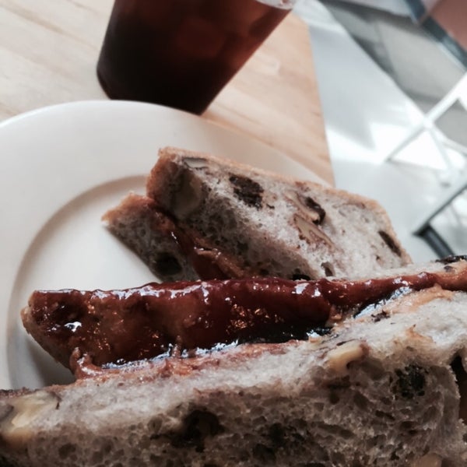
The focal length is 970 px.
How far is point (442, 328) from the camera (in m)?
0.26
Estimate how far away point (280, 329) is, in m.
0.27
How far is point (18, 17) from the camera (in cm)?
34.3
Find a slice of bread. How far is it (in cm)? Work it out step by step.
Location: (258, 222)
Endpoints: (123, 201), (408, 255)
Apparent size = √((408 − 123)² + (255 − 201)²) = 290 px
True size ≈ 9.5 cm
Depth = focal length × true size / apparent size = 970 × 9.5 / 290 = 31.8 cm
